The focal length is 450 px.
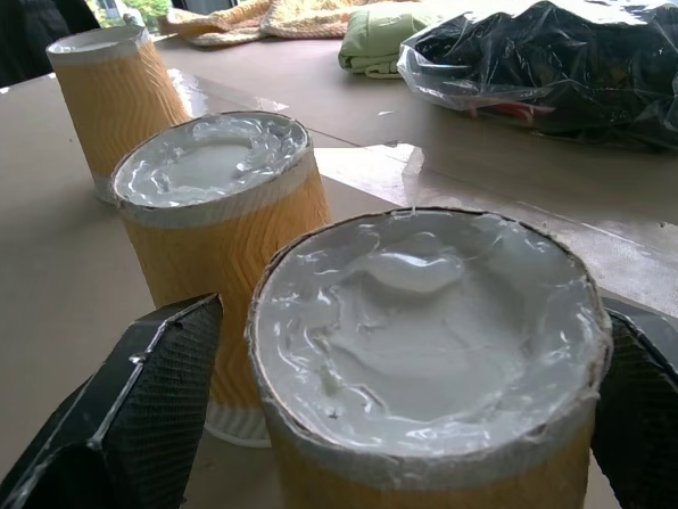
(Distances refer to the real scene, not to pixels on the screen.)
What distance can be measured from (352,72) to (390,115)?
0.352ft

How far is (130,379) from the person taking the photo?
0.063m

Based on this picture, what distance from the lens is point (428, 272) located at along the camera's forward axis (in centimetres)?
8.1

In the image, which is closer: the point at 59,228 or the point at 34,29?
the point at 59,228

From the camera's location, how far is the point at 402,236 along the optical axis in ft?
0.284

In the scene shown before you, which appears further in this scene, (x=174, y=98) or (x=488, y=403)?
(x=174, y=98)

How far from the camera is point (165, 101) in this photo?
0.833 ft

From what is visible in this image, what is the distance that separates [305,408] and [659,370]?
0.169ft

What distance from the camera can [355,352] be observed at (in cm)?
7.2

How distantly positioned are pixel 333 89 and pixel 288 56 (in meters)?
0.128

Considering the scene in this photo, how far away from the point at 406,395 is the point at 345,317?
0.059 ft

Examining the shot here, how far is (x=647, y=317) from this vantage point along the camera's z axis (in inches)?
2.90

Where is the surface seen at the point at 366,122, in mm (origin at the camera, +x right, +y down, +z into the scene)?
(20, -93, 318)

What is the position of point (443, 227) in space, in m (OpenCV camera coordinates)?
(0.020, -0.005, 0.086)

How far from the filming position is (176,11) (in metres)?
0.600

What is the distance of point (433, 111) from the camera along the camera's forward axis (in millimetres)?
315

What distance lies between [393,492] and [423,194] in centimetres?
19.4

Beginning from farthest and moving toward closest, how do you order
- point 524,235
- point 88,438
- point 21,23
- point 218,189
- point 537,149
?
point 21,23 → point 537,149 → point 218,189 → point 524,235 → point 88,438

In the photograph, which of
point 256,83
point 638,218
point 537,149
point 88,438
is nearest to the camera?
point 88,438

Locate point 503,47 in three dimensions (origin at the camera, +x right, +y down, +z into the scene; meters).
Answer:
(0.091, -0.115, 0.247)

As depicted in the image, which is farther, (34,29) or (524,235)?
(34,29)

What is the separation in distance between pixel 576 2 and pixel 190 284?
24.4cm

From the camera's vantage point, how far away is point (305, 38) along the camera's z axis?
1.704 ft
